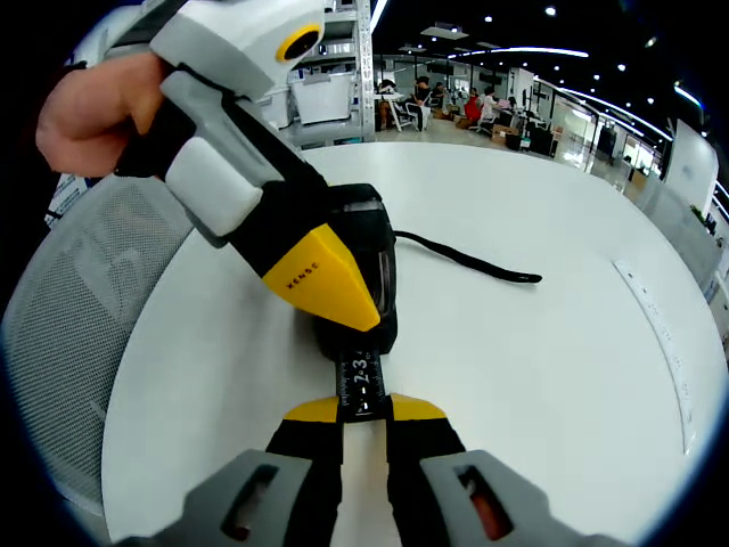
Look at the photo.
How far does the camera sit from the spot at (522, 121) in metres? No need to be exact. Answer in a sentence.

The spot at (522, 121) sits about 2.97 m away.

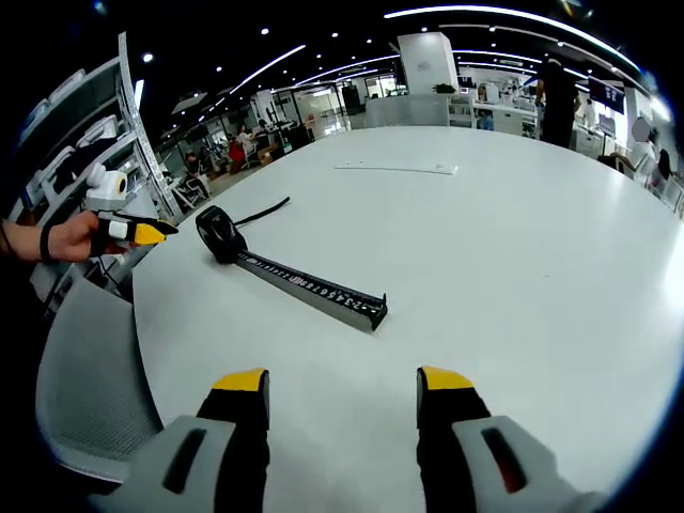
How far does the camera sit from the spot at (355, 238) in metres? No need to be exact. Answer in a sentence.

The spot at (355, 238) sits about 0.29 m away.

